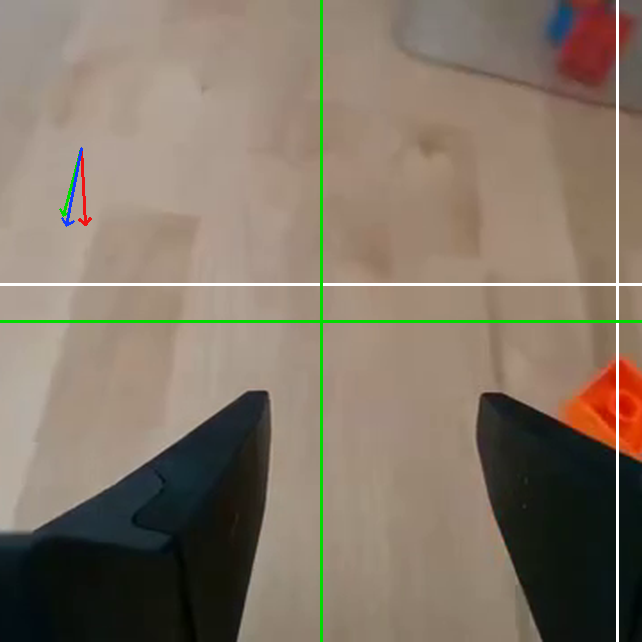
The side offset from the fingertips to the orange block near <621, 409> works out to 111 millimetres right.
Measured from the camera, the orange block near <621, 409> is 232 millimetres away.
